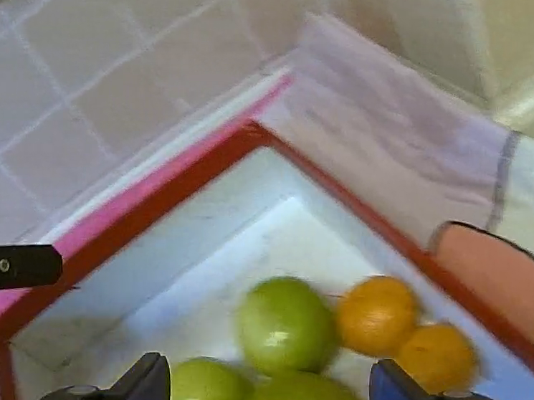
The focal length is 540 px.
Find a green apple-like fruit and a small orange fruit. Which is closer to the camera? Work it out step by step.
Green apple-like fruit: at (287, 331), depth ≈ 24.8 cm
Small orange fruit: at (439, 357), depth ≈ 22.3 cm
Comparison: 22.3 < 24.8
Closer to the camera: small orange fruit
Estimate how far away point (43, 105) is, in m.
0.38
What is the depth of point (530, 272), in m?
0.26
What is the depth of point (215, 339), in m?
0.32
